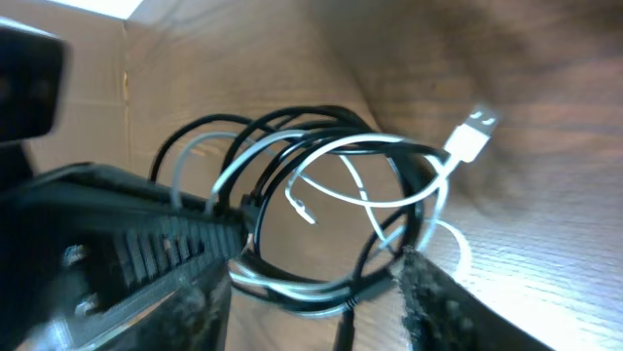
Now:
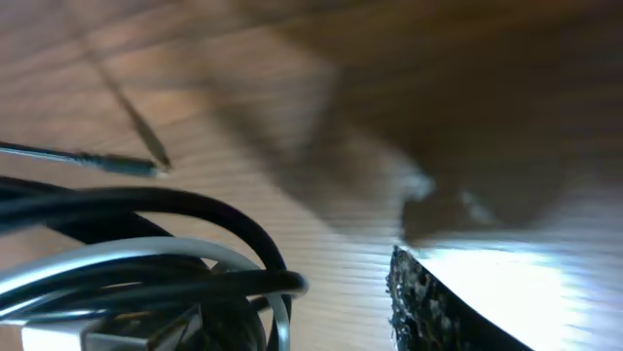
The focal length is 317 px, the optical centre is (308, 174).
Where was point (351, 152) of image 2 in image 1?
[534, 196]
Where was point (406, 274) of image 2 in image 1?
on the gripper
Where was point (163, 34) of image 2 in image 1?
[433, 114]
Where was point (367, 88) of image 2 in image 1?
[555, 166]
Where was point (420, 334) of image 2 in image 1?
on the gripper
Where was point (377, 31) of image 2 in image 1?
[569, 142]
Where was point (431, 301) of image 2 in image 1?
on the gripper
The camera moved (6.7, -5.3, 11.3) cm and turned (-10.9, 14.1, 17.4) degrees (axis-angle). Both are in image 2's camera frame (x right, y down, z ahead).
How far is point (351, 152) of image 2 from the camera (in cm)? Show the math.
Match in image 1: (534, 196)
Lens distortion: small
Without the rotation = (534, 196) rotated by (10.9, -14.1, -17.4) degrees = (425, 86)
Parallax in x = 425 - 351 = 74 px
Pixels from centre = 425 - 308 = 117 px
Depth = (focal length * move right - pixels from centre * move ahead) / parallax = (317 * 6.7 - 117 * 11.3) / 74 = (2123.9 - 1322.1) / 74 = 801.8 / 74 = 10.8 cm
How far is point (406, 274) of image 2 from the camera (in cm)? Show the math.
Match in image 1: it moves with the camera, so can't triangulate
Depth ≈ 8.8 cm
